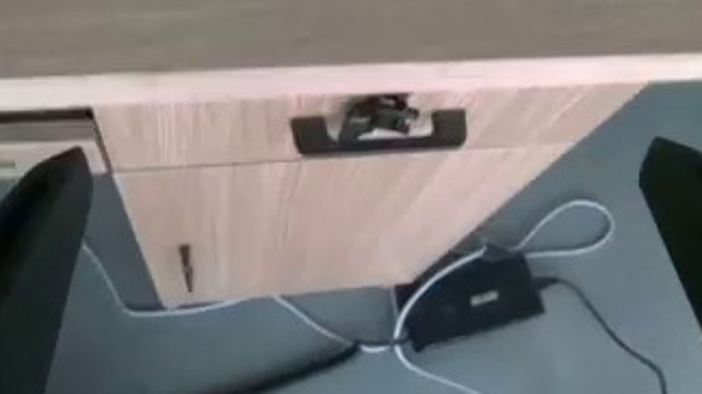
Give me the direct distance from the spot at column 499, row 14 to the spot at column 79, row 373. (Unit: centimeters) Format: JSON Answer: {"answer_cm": 85.7}
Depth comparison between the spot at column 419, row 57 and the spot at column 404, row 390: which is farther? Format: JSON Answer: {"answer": "spot at column 404, row 390"}
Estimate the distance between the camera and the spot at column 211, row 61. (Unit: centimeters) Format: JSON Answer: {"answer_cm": 33.0}
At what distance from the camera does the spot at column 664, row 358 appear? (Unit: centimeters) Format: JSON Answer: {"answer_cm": 117.4}
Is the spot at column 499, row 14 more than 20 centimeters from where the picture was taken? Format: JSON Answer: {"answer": true}
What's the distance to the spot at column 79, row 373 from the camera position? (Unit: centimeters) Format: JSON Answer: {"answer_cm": 99.2}
